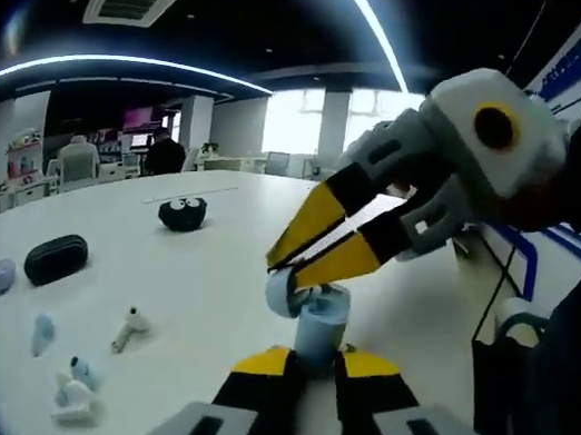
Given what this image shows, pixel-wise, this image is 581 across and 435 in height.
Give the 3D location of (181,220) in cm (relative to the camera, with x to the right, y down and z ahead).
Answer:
(-14.8, 0.2, 29.5)

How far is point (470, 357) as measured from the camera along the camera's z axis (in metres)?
0.102

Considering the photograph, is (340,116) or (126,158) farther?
(340,116)

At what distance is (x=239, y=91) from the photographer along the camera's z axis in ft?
18.811

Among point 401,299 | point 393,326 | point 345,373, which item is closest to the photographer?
point 345,373

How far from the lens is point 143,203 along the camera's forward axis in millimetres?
442

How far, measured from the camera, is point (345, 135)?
472.8 centimetres

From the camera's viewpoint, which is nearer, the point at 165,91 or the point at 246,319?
the point at 246,319

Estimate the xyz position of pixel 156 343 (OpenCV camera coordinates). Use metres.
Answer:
(-0.085, 0.073, 0.111)

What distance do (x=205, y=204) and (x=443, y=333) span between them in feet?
1.092

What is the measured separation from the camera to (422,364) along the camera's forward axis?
0.105 m

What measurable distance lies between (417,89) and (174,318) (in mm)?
5120

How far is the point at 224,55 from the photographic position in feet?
11.349

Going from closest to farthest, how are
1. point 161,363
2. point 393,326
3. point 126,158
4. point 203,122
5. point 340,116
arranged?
point 161,363, point 393,326, point 126,158, point 340,116, point 203,122

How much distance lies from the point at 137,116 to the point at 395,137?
3363 millimetres

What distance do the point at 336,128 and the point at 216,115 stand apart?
3861mm

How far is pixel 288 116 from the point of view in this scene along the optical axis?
5.438 meters

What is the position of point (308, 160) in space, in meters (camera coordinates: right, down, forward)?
(0.375, -1.212, 4.899)

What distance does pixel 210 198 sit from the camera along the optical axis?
1.669 feet

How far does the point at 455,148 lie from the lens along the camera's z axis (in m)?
0.109

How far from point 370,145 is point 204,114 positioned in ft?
23.396

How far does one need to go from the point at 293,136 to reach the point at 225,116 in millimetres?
2427

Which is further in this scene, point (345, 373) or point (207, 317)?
point (207, 317)
